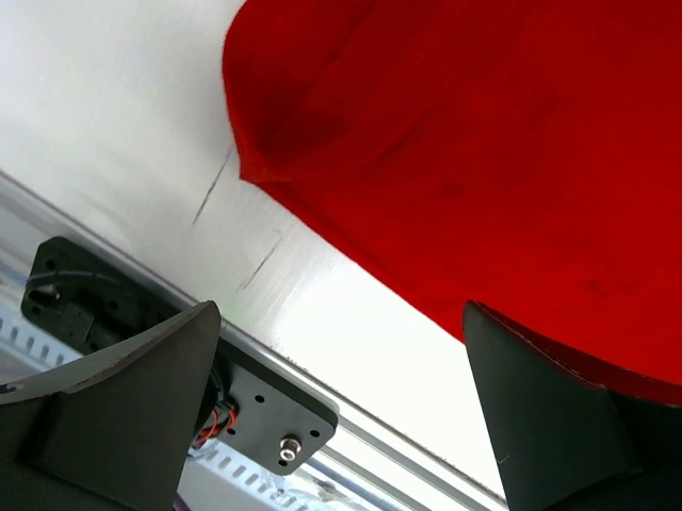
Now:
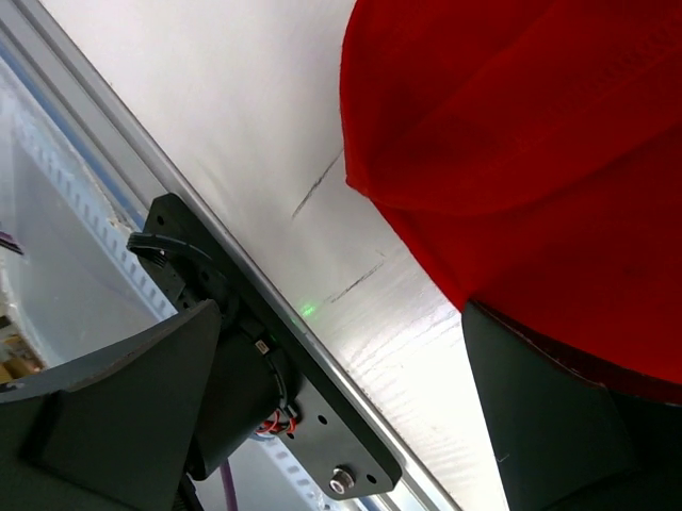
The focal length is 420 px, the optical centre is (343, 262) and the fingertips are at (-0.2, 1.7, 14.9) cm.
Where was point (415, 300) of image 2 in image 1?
[313, 261]
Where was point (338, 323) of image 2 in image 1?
[253, 305]
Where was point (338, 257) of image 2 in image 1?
[242, 246]
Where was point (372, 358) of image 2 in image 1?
[289, 326]
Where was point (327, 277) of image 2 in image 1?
[236, 267]
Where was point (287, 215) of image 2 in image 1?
[187, 224]
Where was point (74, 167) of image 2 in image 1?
out of view
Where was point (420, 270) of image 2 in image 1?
[311, 234]
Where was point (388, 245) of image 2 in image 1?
[282, 222]
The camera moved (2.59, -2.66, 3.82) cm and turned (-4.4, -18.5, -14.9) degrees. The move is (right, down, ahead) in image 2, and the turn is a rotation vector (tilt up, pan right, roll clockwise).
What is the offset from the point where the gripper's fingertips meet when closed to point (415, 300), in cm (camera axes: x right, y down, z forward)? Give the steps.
Match in image 1: (313, 261)
Lens distortion: small
Corrected for the turn = (313, 261) rotated by (4.4, 18.5, 14.9) degrees = (455, 238)
Shift in y = 238 − 300 = -62 px
Pixels from centre = 238 − 262 = -24 px
Depth = (focal length × move down − pixels from centre × move ahead) / shift = (420 × (-2.66) − (-24) × 3.82) / (-62) = (-1117.2 − (-91.68)) / (-62) = -1025.52 / (-62) = 16.5 cm
Right of the camera = (x − centre x) × depth / focal length = (415 − 343) × 16.5 / 420 = 2.8 cm
Down from the camera = (y − centre y) × depth / focal length = (300 − 262) × 16.5 / 420 = 1.5 cm
From the fingertips = (right, down, depth) − fingertips = (2.8, 1.5, 16.5) − (-0.2, 1.7, 14.9) = (3.0, -0.2, 1.6) cm
Would the fingertips close on that exact spot? maybe
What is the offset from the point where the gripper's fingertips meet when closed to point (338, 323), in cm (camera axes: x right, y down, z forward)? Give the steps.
Match in image 1: (253, 305)
Lens distortion: small
Corrected for the turn = (253, 305) rotated by (4.4, 18.5, 14.9) degrees = (385, 266)
Shift in y = 266 − 323 = -57 px
Pixels from centre = 266 − 262 = 4 px
Depth = (focal length × move down − pixels from centre × move ahead) / shift = (420 × (-2.66) − 4 × 3.82) / (-57) = (-1117.2 − 15.28) / (-57) = -1132.48 / (-57) = 19.9 cm
Right of the camera = (x − centre x) × depth / focal length = (338 − 343) × 19.9 / 420 = -0.2 cm
Down from the camera = (y − centre y) × depth / focal length = (323 − 262) × 19.9 / 420 = 2.9 cm
From the fingertips = (right, down, depth) − fingertips = (-0.2, 2.9, 19.9) − (-0.2, 1.7, 14.9) = (0.0, 1.2, 5.0) cm
Would the fingertips close on that exact spot? no
